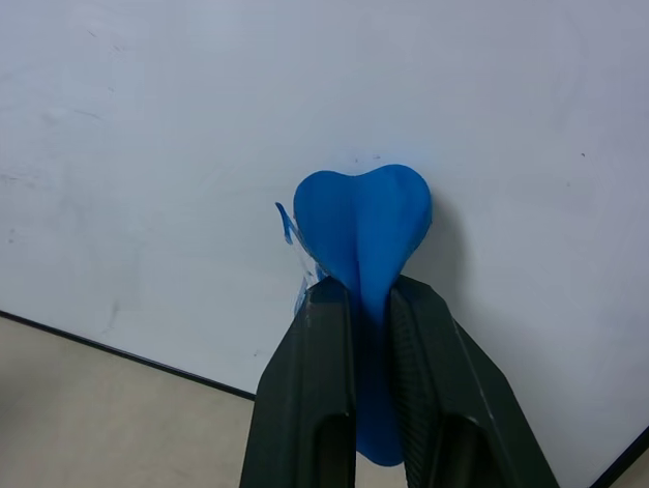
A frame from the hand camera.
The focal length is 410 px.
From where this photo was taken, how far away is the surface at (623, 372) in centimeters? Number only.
10.5

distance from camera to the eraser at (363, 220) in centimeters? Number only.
9.1

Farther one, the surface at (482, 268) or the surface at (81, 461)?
surface at (81, 461)

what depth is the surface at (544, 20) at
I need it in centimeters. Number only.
7.3

